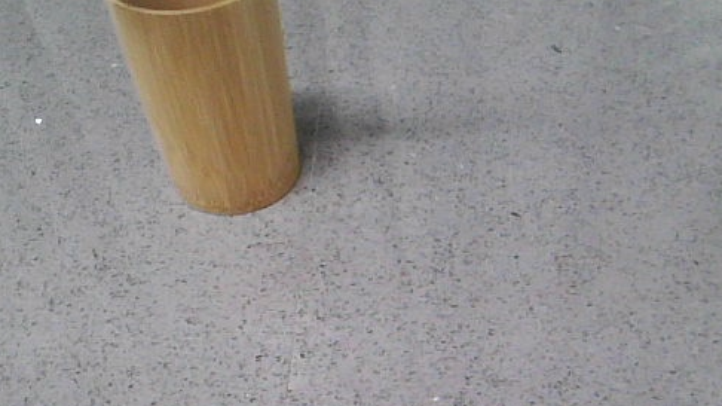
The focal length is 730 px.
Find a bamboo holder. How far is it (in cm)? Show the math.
Pixel: (204, 46)
Endpoints: (141, 99), (283, 49)
Size in pixels = sqrt((283 - 141)^2 + (99 - 49)^2) = 151 px
Real size: about 7.8 cm
Depth = focal length * real size / size in pixels = 730 * 7.8 / 151 = 37.7 cm
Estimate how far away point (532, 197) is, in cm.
43.6
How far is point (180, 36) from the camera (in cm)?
34.3
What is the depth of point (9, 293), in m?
0.40
